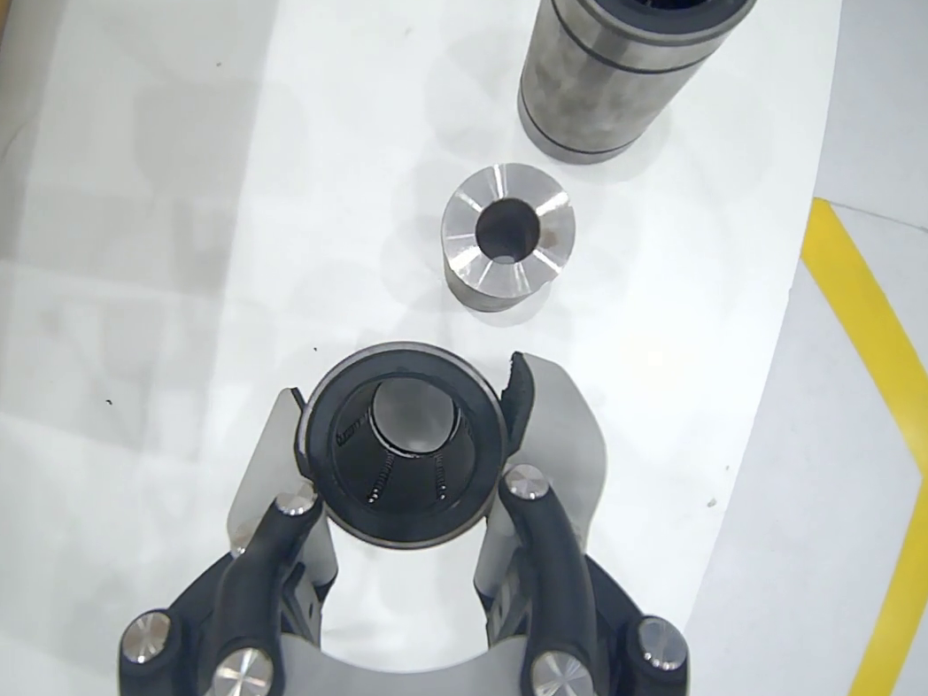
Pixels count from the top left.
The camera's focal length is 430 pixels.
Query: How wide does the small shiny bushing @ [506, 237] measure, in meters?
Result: 0.038
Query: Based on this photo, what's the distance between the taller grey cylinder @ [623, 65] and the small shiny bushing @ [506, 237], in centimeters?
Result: 5.2
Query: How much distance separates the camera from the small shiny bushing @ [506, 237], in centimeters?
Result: 12.3
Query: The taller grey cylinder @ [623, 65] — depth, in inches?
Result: 4.0
